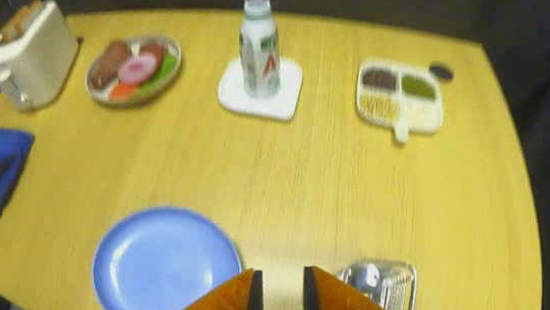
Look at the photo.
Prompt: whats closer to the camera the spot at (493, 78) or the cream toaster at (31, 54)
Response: The cream toaster at (31, 54)

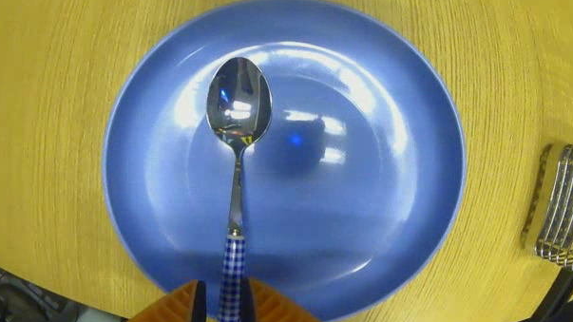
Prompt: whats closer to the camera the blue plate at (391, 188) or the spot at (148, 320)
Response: The spot at (148, 320)

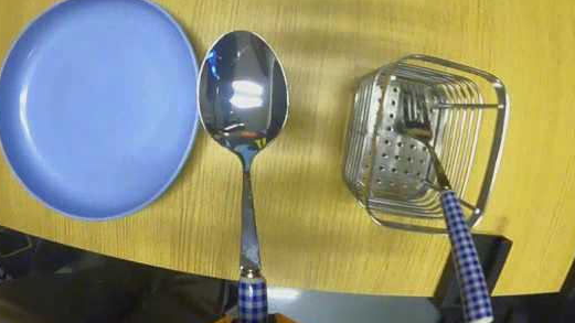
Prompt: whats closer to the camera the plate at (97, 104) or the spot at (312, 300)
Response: The plate at (97, 104)

